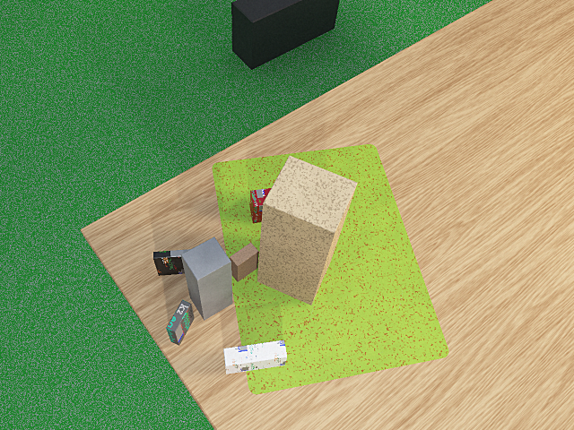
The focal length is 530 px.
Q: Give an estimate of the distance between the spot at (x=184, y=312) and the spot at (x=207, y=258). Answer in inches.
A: About 4 in.
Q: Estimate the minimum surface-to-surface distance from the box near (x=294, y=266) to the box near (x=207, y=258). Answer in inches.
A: About 2 in.
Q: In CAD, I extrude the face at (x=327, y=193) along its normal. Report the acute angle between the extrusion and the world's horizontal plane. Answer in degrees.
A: About 90°.
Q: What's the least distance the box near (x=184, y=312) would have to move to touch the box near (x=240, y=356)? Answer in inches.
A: About 3 in.
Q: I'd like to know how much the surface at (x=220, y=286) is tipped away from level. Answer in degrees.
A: About 90°.
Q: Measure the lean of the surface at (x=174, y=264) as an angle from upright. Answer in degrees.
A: About 0°.
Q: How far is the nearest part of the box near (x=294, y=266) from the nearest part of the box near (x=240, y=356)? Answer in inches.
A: About 3 in.
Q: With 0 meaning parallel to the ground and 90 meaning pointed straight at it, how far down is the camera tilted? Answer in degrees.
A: About 59°.
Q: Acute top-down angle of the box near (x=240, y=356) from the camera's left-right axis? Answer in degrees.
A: About 10°.
